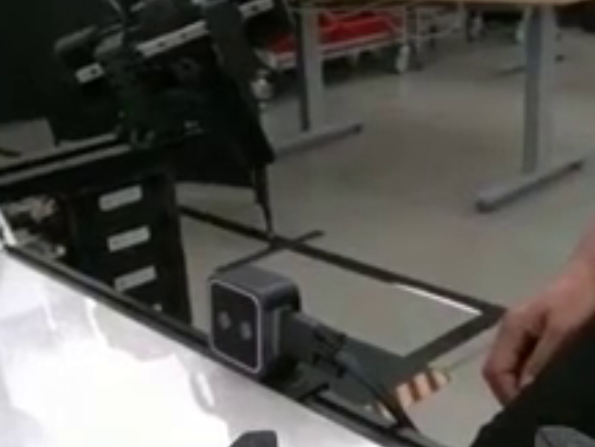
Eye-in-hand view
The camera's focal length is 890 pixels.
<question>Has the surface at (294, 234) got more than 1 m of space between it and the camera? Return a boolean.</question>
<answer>True</answer>
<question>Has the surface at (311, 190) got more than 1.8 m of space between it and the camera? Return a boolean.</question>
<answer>True</answer>
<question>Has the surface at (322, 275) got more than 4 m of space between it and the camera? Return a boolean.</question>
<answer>False</answer>
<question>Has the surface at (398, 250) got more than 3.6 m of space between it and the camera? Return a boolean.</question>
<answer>False</answer>
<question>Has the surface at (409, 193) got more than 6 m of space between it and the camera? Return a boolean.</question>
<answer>False</answer>
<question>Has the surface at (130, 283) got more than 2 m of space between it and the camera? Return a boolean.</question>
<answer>False</answer>
